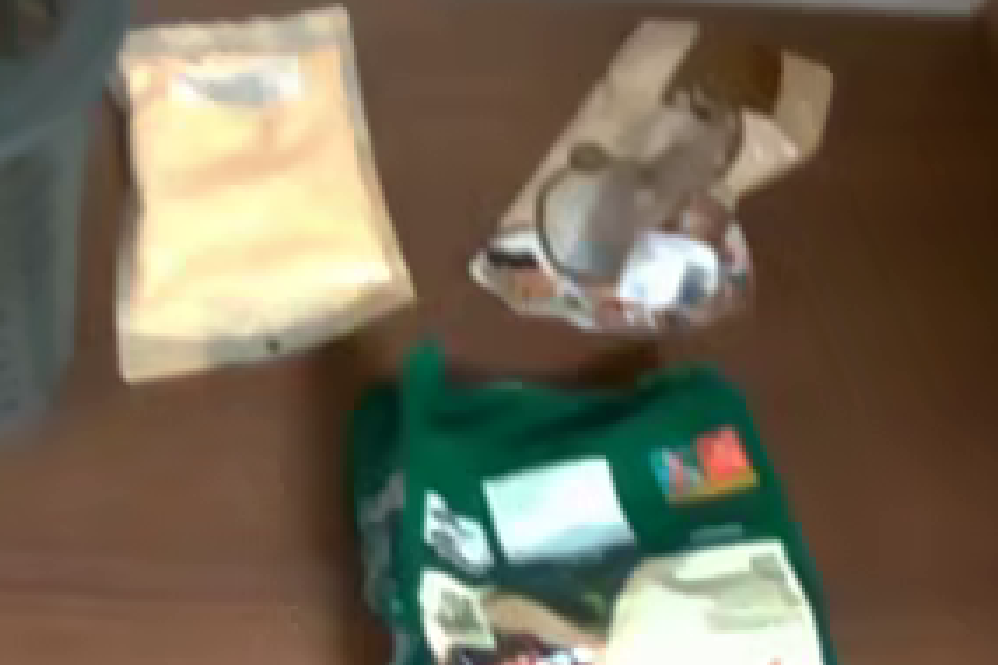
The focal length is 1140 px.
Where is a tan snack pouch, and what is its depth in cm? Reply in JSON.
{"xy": [264, 267], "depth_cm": 60.8}
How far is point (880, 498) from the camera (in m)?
0.602
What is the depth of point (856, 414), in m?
0.625
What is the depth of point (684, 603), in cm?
48.0
